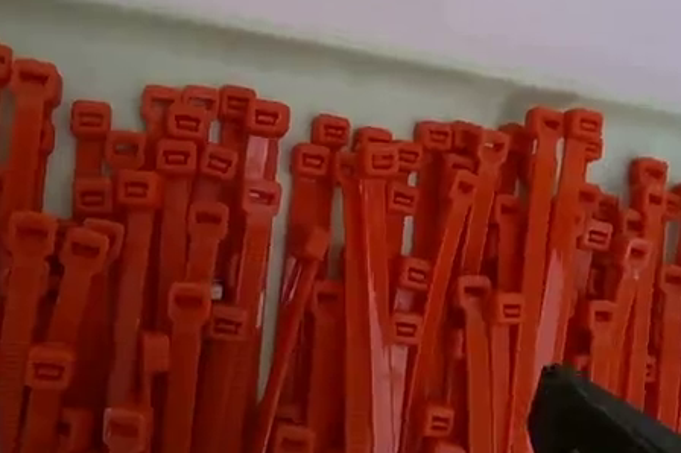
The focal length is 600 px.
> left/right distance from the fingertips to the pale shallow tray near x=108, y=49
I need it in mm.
left: 38mm
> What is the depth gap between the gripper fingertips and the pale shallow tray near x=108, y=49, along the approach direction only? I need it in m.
about 0.076m
